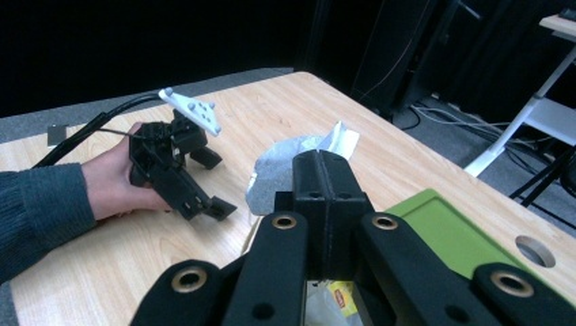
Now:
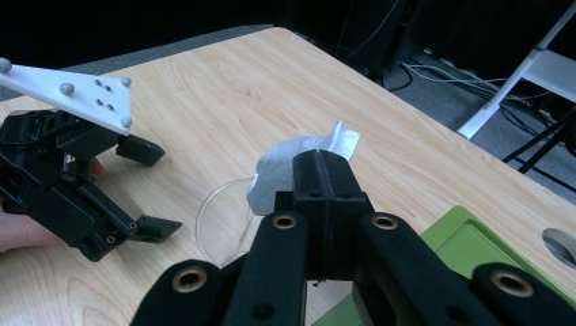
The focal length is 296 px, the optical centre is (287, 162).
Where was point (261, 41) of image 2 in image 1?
[290, 82]
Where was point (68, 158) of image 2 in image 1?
[175, 151]
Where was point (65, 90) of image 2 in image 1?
[190, 107]
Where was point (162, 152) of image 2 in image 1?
[220, 159]
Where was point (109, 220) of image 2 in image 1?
[196, 195]
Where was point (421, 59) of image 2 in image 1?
[429, 102]
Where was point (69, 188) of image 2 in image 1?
[175, 170]
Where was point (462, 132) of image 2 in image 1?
[468, 170]
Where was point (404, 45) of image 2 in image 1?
[412, 89]
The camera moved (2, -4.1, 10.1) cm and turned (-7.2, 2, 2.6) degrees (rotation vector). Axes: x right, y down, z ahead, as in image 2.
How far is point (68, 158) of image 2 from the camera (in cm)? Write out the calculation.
In image 1: (175, 151)
Lens distortion: small
With the camera's turn undone = (175, 151) rotated by (7.2, -2, -2.6) degrees = (160, 118)
Shift in x = 160 - 68 = 92 px
Pixels from centre = 160 - 287 = -127 px
Depth = (focal length * move right - pixels from centre * move ahead) / shift = (296 * 2 - (-127) * 10.1) / 92 = (592 - (-1282.7)) / 92 = 1874.7 / 92 = 20.4 cm
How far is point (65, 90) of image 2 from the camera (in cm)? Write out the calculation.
In image 1: (190, 107)
Lens distortion: small
With the camera's turn undone = (190, 107) rotated by (7.2, -2, -2.6) degrees = (172, 71)
Shift in x = 172 - 65 = 107 px
Pixels from centre = 172 - 287 = -115 px
Depth = (focal length * move right - pixels from centre * move ahead) / shift = (296 * 2 - (-115) * 10.1) / 107 = (592 - (-1161.5)) / 107 = 1753.5 / 107 = 16.4 cm
